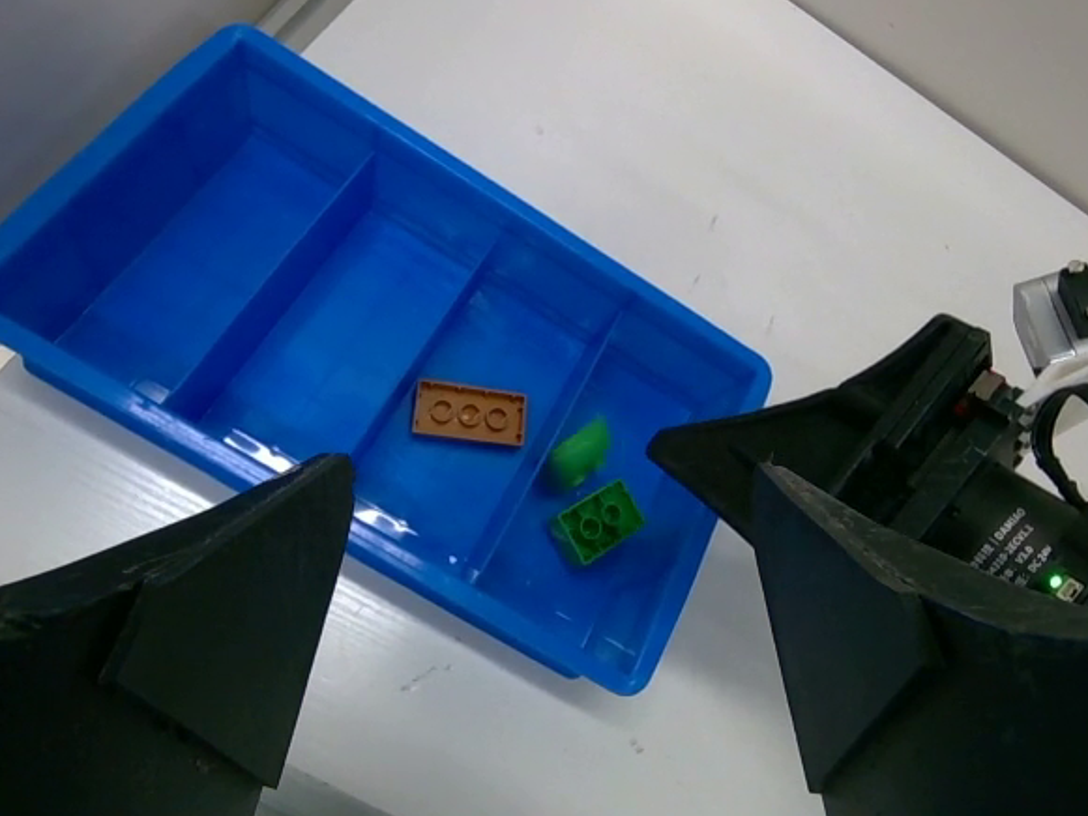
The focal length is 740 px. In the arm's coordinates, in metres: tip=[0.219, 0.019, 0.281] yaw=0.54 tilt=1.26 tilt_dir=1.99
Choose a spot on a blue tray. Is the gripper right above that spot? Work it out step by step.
Blue tray: at (188, 328)
Where the gripper would land: (414, 579)
Error right in the picture ≈ -0.121 m
Error up in the picture ≈ 0.134 m
Picture right, in the arm's axes = (cos(yaw), sin(yaw)) = (cos(0.54), sin(0.54)) = (0.858, 0.514)
Picture up, in the arm's axes = (-sin(yaw), cos(yaw)) = (-0.514, 0.858)
Move = error right · picture right + error up · picture up = -0.121 · (0.858, 0.514) + 0.134 · (-0.514, 0.858) = (-0.173, 0.053) m
Target = tip + move = (0.219, 0.019) + (-0.173, 0.053) = (0.046, 0.072) m
Length of the move = √((-0.173)² + 0.053²) = 0.181 m
Lined up (within 0.02 m)? 0.181 ≥ 0.02, so no
